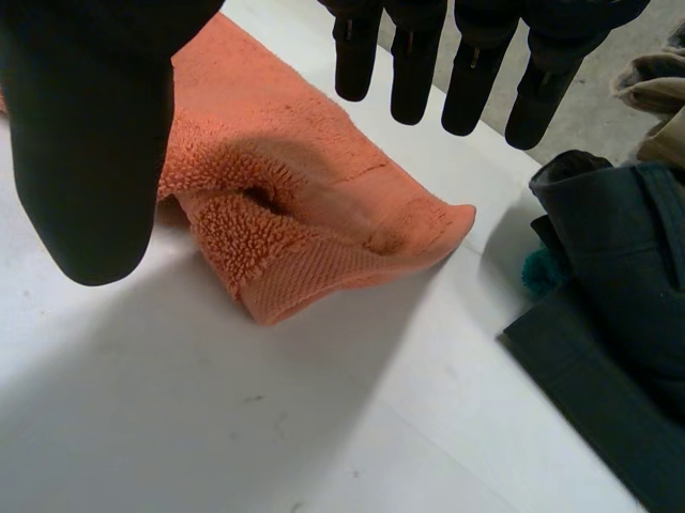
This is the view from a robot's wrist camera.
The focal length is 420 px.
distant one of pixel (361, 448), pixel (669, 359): pixel (669, 359)
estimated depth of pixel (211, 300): 15.5 centimeters
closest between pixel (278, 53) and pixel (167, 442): pixel (167, 442)
